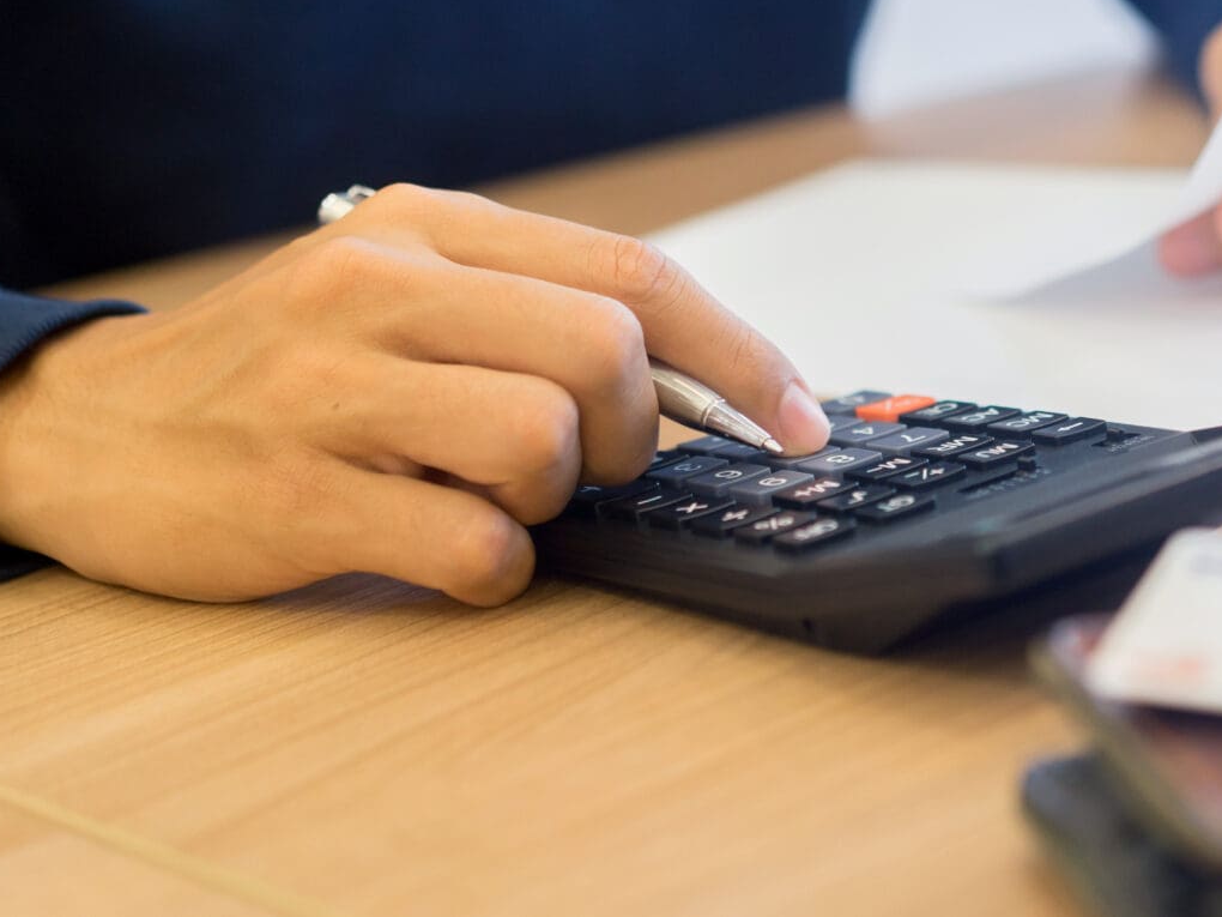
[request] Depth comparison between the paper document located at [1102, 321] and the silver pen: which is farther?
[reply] the paper document
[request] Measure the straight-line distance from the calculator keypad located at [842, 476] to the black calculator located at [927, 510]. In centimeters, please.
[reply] 2.9cm
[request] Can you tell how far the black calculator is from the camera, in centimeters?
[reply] 57.4cm
